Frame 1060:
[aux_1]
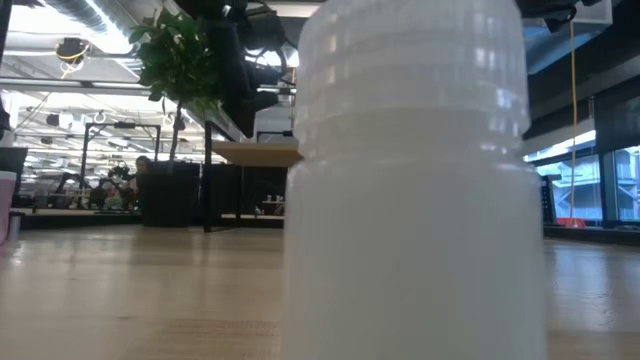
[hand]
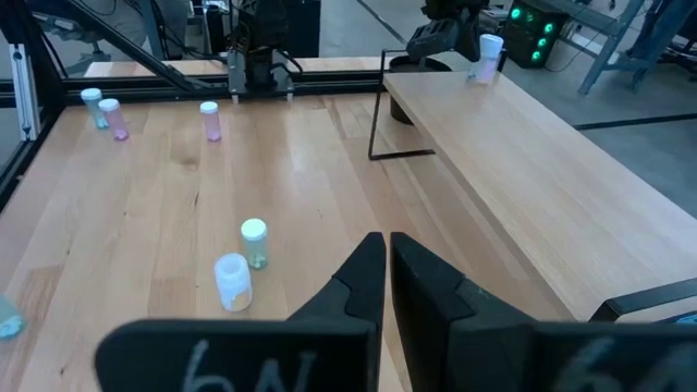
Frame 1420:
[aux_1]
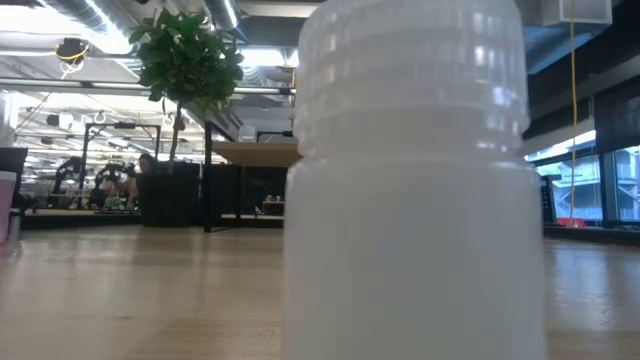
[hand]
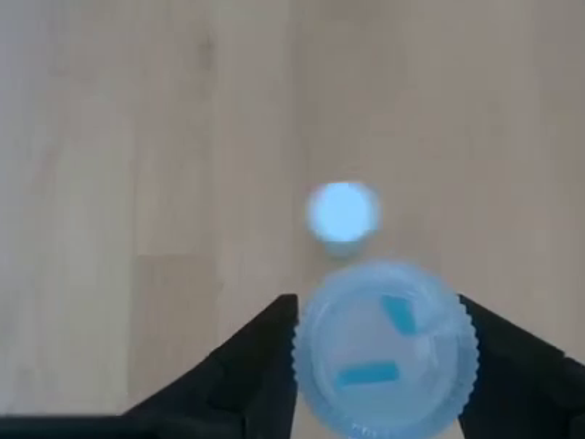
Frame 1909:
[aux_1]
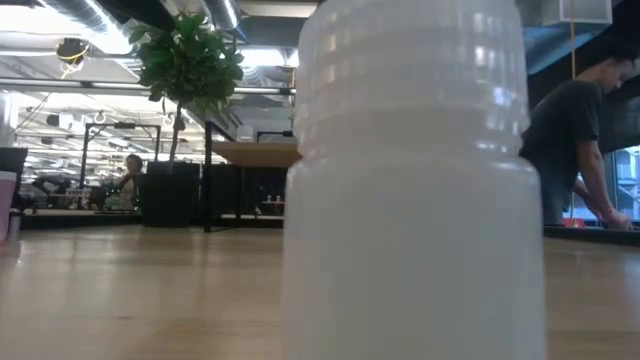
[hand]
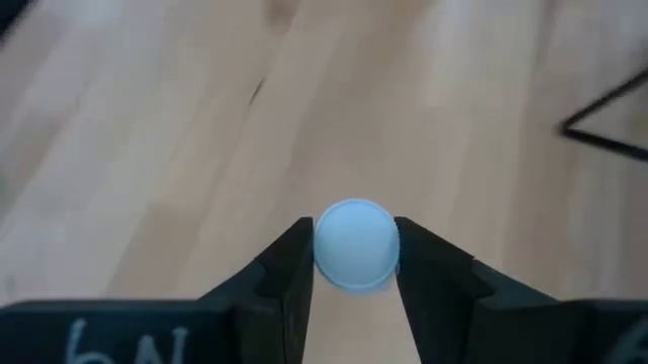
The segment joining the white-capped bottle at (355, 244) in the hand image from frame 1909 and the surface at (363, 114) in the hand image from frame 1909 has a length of twenty-two centimetres.
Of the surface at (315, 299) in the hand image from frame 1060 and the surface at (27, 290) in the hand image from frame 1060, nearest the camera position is the surface at (315, 299) in the hand image from frame 1060.
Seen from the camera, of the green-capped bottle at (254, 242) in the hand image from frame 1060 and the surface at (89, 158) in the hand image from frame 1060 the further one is the surface at (89, 158) in the hand image from frame 1060.
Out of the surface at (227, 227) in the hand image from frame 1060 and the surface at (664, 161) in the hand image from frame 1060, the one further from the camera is the surface at (664, 161) in the hand image from frame 1060.
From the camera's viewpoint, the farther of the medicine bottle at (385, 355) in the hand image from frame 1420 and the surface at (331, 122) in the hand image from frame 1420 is the surface at (331, 122) in the hand image from frame 1420.
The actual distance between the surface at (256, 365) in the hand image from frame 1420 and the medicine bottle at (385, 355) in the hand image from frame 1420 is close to two centimetres.
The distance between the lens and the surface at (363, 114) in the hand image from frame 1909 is twenty-nine centimetres.
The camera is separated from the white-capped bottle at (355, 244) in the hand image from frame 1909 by ten centimetres.
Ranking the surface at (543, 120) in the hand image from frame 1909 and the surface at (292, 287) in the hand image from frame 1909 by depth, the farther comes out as the surface at (543, 120) in the hand image from frame 1909.
